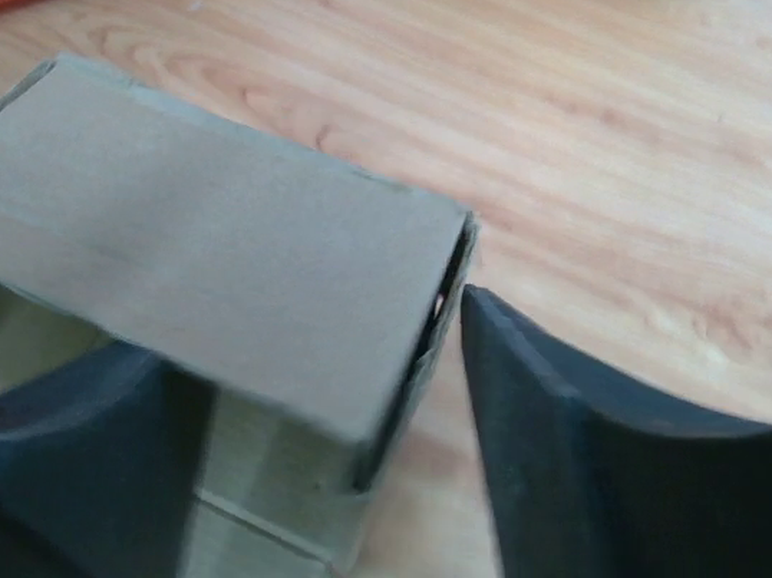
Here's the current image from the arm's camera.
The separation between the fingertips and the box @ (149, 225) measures five centimetres.
